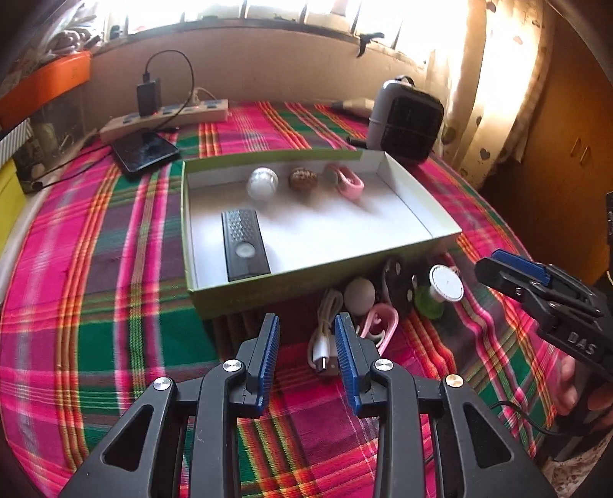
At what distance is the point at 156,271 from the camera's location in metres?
0.153

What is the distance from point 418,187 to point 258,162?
17.8cm

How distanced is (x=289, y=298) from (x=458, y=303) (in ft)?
0.522

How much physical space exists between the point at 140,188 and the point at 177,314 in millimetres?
167

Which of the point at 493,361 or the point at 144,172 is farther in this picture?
the point at 144,172

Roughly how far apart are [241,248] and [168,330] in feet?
0.243

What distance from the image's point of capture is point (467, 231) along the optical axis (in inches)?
10.51

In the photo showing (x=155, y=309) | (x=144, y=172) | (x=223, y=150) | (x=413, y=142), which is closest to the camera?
(x=155, y=309)

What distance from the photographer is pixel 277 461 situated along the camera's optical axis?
9.5cm

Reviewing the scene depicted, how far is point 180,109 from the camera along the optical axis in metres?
0.298

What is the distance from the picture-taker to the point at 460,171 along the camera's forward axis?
30.94 inches

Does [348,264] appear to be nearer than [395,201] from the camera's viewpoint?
Yes

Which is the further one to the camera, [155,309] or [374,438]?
[155,309]

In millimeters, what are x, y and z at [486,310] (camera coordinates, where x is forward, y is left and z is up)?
(185, -183, -50)

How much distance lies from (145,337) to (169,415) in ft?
0.305

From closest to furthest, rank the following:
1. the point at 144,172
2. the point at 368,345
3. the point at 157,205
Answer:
the point at 368,345 < the point at 157,205 < the point at 144,172

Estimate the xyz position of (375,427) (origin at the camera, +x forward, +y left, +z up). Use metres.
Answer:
(0.114, -0.042, -0.103)

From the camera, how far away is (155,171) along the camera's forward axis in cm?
22.6

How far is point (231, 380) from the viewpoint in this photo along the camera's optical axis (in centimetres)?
7.1

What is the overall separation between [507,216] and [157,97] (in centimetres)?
125.3

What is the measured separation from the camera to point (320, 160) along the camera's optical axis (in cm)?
25.0

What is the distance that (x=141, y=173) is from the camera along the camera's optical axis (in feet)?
0.720

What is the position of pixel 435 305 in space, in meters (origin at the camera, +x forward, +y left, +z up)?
(0.172, -0.106, -0.037)
